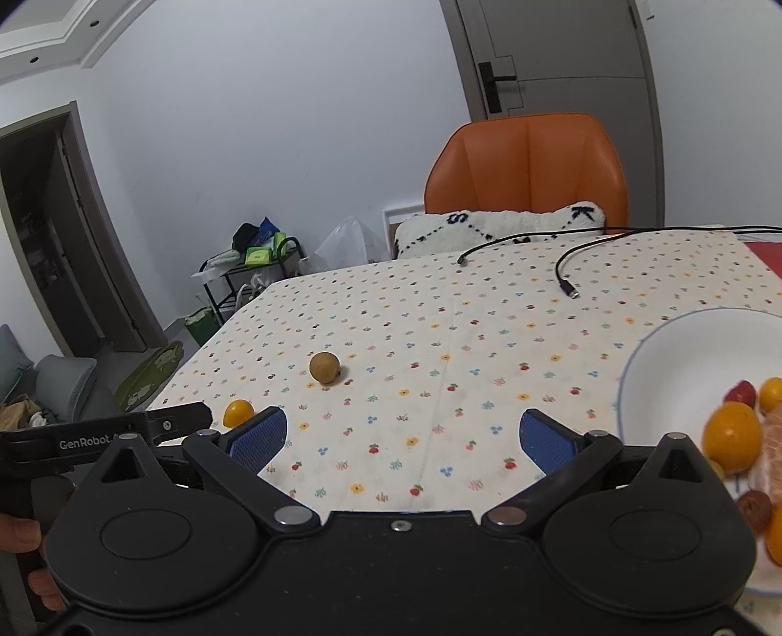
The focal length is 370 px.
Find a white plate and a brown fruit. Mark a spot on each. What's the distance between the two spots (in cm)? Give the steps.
White plate: pixel (684, 352), depth ≈ 18.7 cm
Brown fruit: pixel (324, 367), depth ≈ 29.9 cm
Difference in the image plane ≈ 25.1 cm
Depth difference = 29.9 - 18.7 = 11.2 cm
Straight-line distance = sqrt(difference in the image plane^2 + depth difference^2) = sqrt(25.1^2 + 11.2^2) = 27.5 cm
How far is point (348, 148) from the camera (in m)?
1.584
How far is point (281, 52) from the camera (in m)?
1.347
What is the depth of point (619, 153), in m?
1.298
